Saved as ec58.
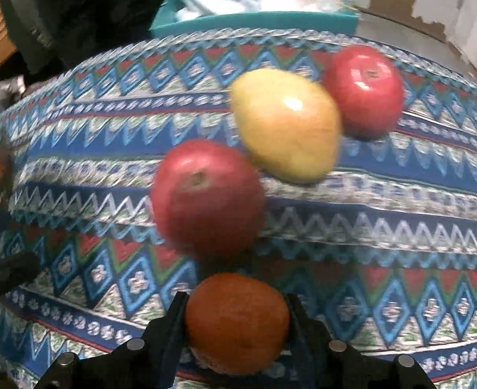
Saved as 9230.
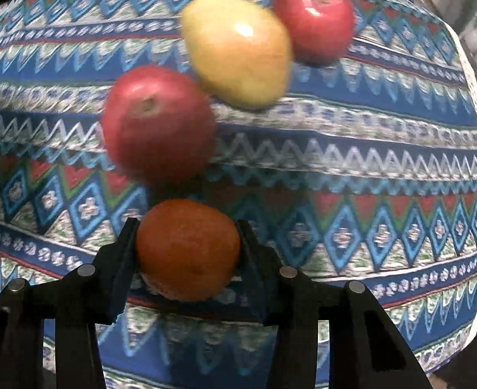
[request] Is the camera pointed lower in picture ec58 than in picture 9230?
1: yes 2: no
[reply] 2
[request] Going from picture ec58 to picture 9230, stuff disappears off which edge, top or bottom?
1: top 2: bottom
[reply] 1
